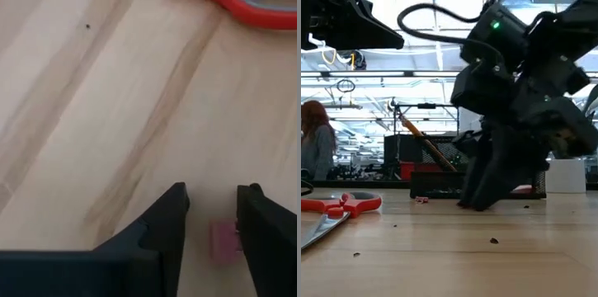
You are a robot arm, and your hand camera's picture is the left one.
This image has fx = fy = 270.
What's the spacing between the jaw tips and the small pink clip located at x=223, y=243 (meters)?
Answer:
0.029 m
